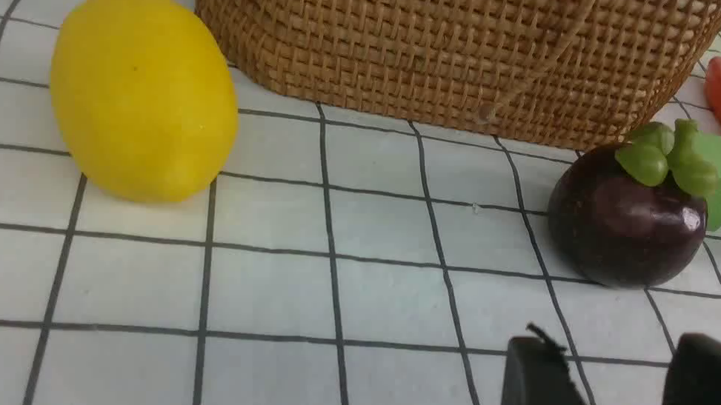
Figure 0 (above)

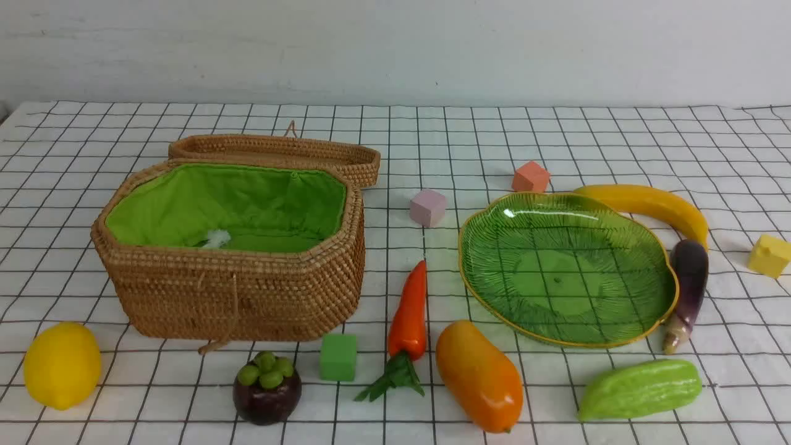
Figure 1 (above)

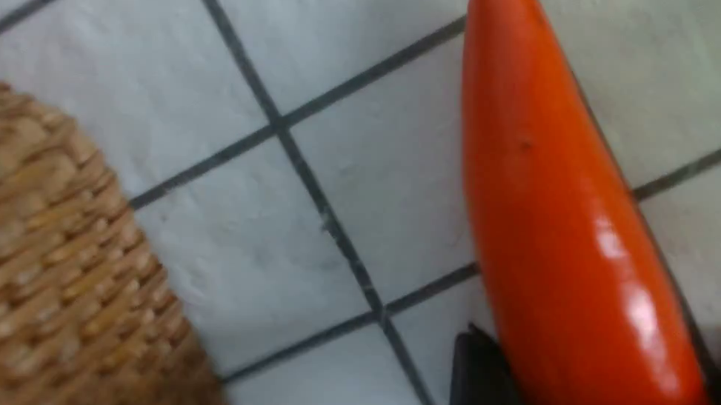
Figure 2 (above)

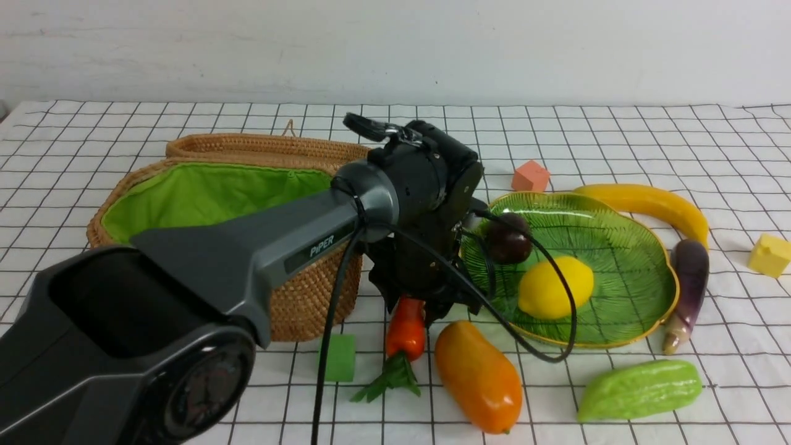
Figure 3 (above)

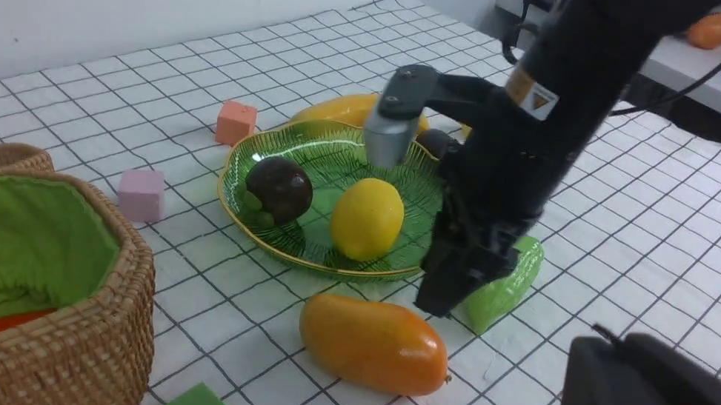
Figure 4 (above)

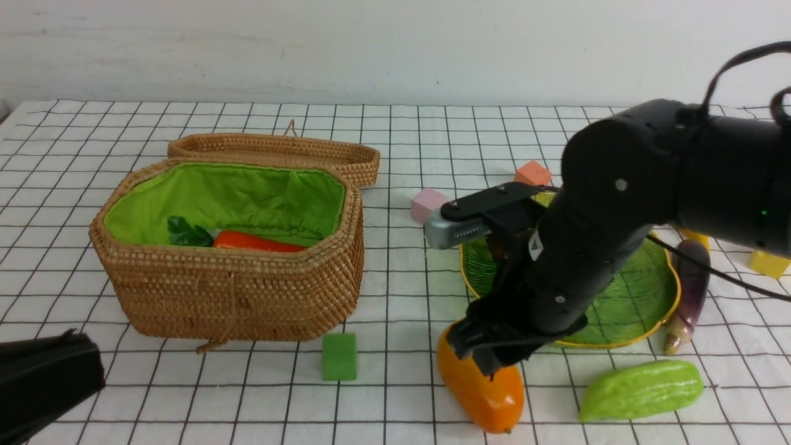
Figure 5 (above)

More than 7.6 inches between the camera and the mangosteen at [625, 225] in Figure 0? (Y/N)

Y

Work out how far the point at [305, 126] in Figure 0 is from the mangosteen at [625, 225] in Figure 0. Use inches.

about 5.9 inches

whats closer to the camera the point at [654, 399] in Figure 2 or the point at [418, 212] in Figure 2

the point at [654, 399] in Figure 2

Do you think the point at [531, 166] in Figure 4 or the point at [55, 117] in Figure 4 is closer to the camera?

the point at [531, 166] in Figure 4

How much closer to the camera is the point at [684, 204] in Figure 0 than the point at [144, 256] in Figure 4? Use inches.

6.0 inches

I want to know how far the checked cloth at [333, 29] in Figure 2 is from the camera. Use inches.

about 4.7 inches

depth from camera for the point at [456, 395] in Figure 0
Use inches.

about 9.5 inches

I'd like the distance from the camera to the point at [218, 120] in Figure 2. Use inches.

about 4.9 inches

